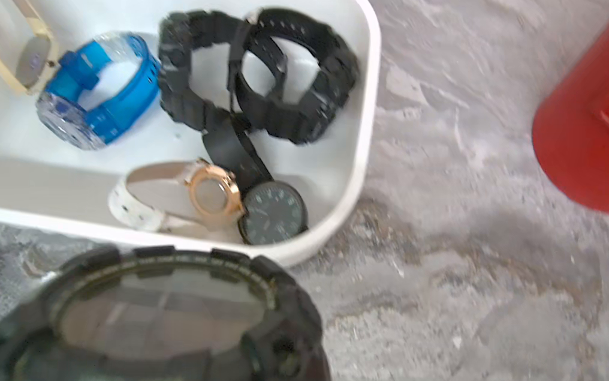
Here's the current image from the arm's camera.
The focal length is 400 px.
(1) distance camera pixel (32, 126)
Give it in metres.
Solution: 0.281 m
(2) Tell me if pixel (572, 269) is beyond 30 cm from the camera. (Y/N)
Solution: N
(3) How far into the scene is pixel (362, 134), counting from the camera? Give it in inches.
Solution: 7.9 in
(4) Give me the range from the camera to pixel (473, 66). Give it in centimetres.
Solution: 29.0 cm
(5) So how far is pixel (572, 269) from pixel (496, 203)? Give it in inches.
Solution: 2.3 in
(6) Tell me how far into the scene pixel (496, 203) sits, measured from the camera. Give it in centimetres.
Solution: 25.0 cm
